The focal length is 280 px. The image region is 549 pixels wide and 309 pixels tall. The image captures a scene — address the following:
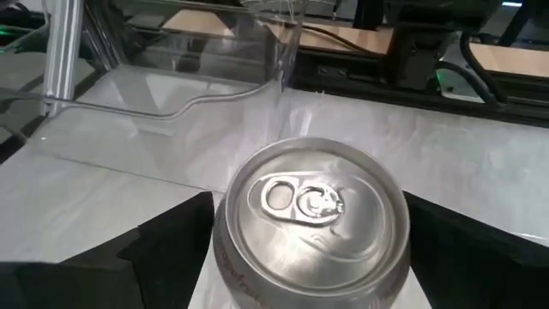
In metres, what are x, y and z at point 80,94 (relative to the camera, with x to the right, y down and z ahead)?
(-0.224, -0.069, 0.314)

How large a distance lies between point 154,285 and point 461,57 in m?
0.38

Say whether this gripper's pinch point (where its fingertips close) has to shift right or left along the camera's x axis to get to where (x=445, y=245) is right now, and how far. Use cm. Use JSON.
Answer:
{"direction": "right", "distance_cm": 3.6}

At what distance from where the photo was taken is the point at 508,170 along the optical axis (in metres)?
0.25

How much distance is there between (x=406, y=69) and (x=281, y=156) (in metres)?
0.24

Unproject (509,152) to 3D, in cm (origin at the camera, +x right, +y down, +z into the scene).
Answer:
(22.3, -0.3, 26.8)

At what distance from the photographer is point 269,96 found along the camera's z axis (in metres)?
0.32

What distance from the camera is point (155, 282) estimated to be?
6.7cm

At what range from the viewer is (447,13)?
0.24 metres

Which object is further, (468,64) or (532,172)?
(468,64)

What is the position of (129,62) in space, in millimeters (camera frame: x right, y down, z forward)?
(-190, -119, 354)

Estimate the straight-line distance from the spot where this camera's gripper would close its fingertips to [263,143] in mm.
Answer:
166

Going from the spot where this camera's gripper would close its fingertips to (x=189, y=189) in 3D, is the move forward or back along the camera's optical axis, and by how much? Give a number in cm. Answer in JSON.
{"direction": "forward", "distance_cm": 12.8}

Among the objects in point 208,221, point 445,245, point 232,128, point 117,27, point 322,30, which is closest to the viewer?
point 445,245

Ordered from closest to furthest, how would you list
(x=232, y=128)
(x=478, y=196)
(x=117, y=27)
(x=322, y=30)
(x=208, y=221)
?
(x=208, y=221) → (x=478, y=196) → (x=232, y=128) → (x=117, y=27) → (x=322, y=30)

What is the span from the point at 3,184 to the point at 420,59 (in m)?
0.40

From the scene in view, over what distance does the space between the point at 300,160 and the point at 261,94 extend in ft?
0.78

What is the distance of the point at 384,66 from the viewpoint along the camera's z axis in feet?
1.02

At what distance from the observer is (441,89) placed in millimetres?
301

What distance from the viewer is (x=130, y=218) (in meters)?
0.22

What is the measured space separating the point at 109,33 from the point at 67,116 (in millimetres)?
111

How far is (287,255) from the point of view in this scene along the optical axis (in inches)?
3.05

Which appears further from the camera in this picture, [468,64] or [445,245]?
[468,64]

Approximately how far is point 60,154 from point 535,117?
1.583 ft

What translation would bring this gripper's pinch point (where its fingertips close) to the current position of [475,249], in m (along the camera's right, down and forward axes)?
(0.037, 0.004, -0.043)

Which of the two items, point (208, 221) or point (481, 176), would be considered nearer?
point (208, 221)

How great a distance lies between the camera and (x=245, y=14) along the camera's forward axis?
30.0 centimetres
